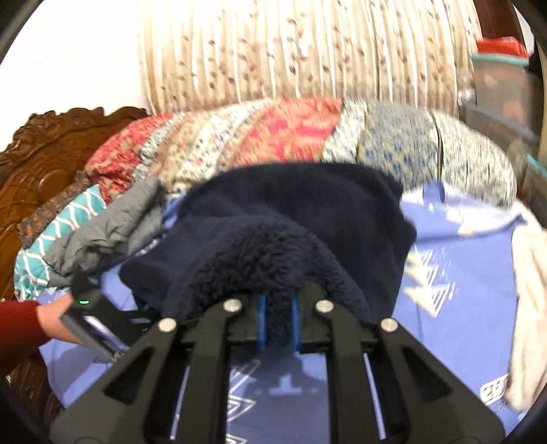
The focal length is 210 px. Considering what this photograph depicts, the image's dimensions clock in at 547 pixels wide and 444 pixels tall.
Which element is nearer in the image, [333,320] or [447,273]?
[333,320]

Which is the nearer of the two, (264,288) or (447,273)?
(264,288)

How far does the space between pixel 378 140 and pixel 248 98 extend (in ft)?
3.023

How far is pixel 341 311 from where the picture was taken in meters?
0.072

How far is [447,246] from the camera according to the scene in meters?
0.318

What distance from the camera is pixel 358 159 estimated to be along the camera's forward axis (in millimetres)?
446

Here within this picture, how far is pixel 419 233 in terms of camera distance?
34.6 centimetres

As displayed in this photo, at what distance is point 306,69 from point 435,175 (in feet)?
2.967

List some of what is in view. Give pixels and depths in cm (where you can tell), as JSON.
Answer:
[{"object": "pleated cream curtain", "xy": [301, 48], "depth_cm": 85.8}, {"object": "blue patterned bedsheet", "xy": [455, 260], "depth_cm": 28.8}, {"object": "white wall", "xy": [68, 58]}, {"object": "carved wooden headboard", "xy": [44, 161]}, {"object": "cream cloth", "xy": [530, 307]}, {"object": "crumpled grey cloth", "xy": [113, 225], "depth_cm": 44.5}]

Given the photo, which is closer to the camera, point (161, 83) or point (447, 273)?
point (447, 273)

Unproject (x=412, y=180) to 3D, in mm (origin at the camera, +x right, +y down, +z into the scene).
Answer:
(316, -83, 411)

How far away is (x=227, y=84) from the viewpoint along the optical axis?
1.063m

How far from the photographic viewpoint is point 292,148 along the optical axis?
51.5 centimetres

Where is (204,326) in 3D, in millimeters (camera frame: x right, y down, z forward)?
(-26, 40, 65)

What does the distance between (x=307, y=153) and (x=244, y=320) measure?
0.471 m

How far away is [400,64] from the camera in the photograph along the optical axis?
0.759m

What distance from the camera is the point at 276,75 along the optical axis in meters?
0.978

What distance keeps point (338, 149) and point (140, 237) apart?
54.6cm
